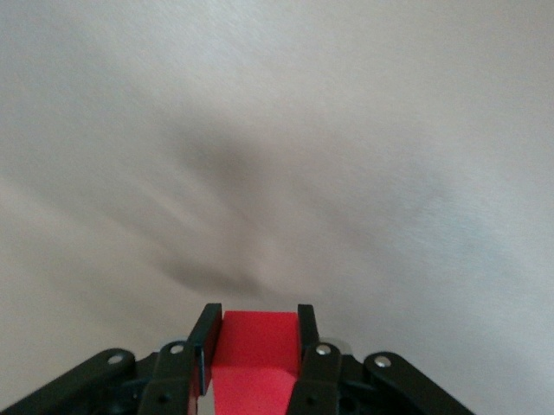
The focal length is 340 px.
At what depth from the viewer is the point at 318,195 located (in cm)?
17.6

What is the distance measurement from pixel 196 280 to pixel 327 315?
8.0 cm

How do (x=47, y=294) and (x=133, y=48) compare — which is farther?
(x=47, y=294)

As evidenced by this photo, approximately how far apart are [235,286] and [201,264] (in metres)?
0.024

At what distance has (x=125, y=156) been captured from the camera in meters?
0.173

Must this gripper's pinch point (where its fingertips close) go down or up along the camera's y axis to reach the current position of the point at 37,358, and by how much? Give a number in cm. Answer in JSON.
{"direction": "down", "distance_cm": 3.1}

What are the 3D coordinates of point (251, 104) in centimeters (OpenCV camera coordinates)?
(-1.4, -5.2, 16.2)

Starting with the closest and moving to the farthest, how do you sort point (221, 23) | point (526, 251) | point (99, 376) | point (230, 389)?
point (99, 376) < point (230, 389) < point (221, 23) < point (526, 251)

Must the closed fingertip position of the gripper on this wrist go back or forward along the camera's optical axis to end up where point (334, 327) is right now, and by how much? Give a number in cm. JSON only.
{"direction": "forward", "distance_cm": 3.9}

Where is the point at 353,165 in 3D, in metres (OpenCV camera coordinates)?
(0.038, -0.023, 0.171)

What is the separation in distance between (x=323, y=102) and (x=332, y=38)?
0.093 feet

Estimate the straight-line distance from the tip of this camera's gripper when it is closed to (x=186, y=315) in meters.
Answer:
0.059

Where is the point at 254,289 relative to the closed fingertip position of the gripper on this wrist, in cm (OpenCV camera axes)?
(-0.5, -1.7, 3.1)

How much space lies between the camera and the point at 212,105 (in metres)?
0.163

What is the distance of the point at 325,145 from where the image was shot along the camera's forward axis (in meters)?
0.168

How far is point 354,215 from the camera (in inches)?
7.06

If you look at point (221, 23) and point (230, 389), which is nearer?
point (230, 389)

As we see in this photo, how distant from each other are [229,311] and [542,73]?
0.182m

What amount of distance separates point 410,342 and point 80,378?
6.96 inches

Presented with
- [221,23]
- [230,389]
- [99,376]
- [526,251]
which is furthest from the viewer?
[526,251]

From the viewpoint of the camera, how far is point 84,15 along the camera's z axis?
0.502 ft

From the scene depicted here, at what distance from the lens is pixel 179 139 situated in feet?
0.554

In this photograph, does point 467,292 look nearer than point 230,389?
No

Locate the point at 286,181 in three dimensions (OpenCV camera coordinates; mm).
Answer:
(4, -15, 174)

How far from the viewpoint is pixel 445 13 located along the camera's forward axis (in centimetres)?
15.0

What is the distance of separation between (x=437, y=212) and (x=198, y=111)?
0.134 meters

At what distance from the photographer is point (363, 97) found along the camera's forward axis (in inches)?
6.30
